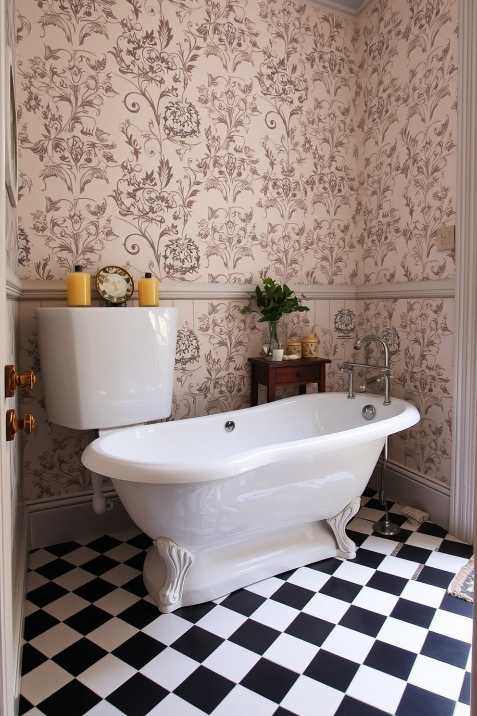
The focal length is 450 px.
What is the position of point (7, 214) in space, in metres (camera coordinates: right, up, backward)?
(-0.80, 0.50, -1.58)

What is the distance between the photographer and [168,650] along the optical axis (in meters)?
1.37

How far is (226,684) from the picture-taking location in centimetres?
124

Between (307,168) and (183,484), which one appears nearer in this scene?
(183,484)

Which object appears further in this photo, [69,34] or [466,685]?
[69,34]

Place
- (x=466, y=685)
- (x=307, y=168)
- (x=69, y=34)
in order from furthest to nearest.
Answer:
(x=307, y=168) → (x=69, y=34) → (x=466, y=685)

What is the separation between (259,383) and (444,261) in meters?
1.07

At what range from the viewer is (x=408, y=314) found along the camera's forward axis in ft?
7.65

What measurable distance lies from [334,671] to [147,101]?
230 centimetres

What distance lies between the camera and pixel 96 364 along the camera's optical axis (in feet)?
5.77

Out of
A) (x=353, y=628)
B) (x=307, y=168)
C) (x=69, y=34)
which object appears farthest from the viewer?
(x=307, y=168)

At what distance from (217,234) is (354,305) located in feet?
3.19

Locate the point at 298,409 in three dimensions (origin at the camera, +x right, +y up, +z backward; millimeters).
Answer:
(305, -259, -2291)

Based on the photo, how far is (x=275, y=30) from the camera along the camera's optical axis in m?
2.37

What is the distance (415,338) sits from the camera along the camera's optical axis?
90.3 inches

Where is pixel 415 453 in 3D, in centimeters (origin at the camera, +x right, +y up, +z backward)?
(90, -49, -232)

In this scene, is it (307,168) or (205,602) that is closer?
(205,602)

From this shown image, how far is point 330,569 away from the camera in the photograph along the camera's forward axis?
1784 millimetres

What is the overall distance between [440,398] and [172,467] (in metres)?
1.43

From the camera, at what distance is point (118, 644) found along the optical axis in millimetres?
1405

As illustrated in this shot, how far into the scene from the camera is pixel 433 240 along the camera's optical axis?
7.06 ft

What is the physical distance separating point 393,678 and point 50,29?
261 centimetres

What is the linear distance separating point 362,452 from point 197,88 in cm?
183
